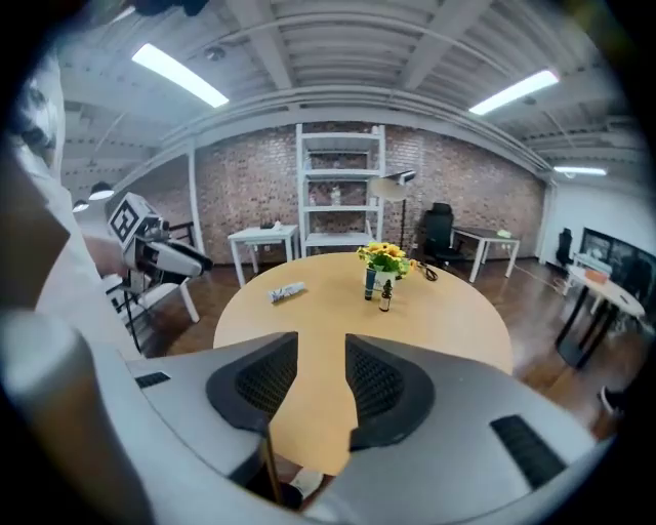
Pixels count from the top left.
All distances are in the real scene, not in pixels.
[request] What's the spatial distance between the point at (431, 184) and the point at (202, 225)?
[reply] 4.33 m
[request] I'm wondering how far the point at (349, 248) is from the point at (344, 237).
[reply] 0.51 m
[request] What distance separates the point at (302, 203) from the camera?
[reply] 1.77 m
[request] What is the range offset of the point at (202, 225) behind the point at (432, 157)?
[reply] 0.54 m
